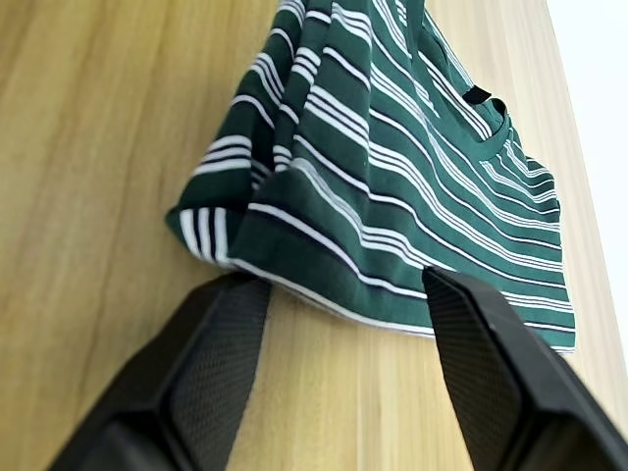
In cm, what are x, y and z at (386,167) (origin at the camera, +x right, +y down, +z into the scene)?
(3.4, -4.2, 14.7)

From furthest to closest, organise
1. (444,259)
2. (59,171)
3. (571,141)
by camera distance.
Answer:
1. (571,141)
2. (444,259)
3. (59,171)

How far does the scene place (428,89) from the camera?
208 millimetres

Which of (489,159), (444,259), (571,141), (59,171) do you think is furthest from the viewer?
(571,141)

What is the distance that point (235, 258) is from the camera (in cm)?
8.4

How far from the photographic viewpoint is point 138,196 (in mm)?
92

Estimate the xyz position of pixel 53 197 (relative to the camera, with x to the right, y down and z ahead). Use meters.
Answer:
(-0.073, -0.015, 0.082)

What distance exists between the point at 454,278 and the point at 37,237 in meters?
0.112

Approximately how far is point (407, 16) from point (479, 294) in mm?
209

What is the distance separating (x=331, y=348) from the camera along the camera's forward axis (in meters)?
0.128

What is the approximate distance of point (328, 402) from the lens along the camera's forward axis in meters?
0.122

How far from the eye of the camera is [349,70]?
0.392 ft

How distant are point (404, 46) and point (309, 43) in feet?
0.326

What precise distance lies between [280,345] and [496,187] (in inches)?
8.89

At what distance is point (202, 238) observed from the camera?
0.085 metres

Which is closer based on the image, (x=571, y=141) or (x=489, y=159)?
(x=489, y=159)

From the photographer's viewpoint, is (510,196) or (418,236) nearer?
(418,236)

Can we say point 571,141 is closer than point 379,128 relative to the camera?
No

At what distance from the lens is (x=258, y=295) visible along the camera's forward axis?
8.4cm

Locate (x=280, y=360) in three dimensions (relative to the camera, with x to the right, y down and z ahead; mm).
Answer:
(-14, 41, 112)

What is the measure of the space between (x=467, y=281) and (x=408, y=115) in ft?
0.407

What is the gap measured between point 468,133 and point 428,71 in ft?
0.193

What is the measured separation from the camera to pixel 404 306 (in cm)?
14.0
